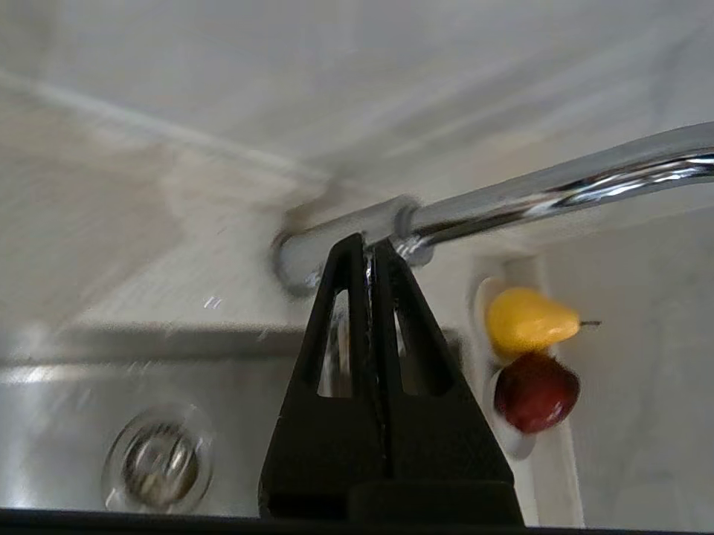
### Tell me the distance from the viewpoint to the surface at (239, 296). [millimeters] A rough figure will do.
roughly 329 mm

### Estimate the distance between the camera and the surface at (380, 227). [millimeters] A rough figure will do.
roughly 326 mm

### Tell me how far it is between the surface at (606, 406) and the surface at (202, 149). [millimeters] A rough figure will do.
roughly 543 mm

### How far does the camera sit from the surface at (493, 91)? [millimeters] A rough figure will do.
roughly 264 mm

